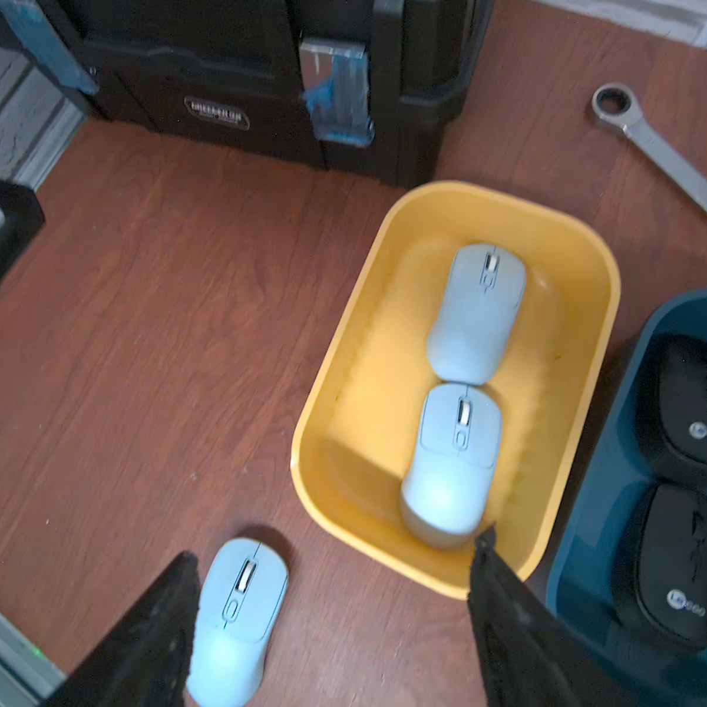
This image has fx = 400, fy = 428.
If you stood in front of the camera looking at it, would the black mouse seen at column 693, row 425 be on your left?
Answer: yes
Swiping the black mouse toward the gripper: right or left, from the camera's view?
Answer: left
